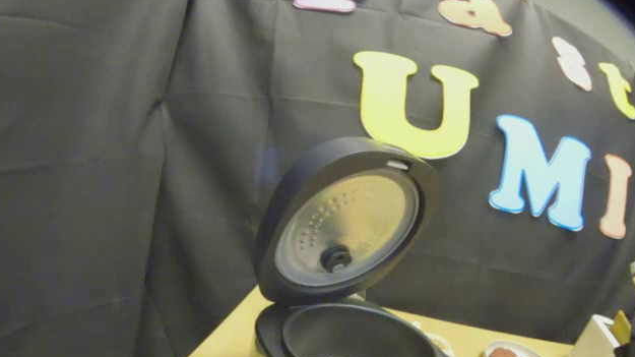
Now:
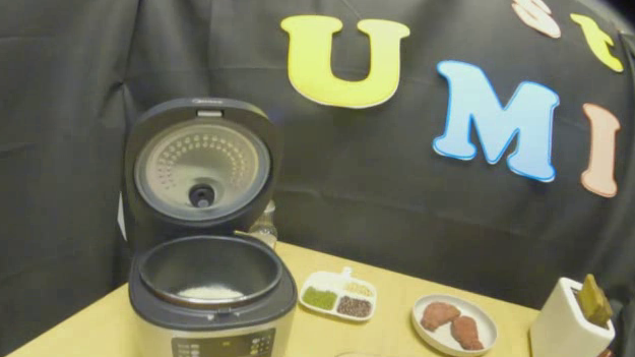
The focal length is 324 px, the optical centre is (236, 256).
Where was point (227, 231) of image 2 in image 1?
[348, 298]
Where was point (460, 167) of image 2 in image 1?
[510, 219]
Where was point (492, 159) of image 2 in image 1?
[536, 212]
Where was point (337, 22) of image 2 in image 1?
[412, 64]
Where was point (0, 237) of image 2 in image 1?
[10, 281]
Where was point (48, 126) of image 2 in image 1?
[78, 143]
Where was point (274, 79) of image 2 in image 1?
[344, 118]
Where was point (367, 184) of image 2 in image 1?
[430, 236]
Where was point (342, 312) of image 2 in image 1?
out of view
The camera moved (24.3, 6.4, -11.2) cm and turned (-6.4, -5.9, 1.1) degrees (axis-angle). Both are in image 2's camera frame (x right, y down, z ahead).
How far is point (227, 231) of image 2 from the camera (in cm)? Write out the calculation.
In image 1: (348, 298)
Lens distortion: too large to triangulate
Depth ≈ 58.6 cm
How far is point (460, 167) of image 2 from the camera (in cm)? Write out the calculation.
In image 1: (510, 219)
Lens distortion: too large to triangulate
Depth ≈ 66.7 cm
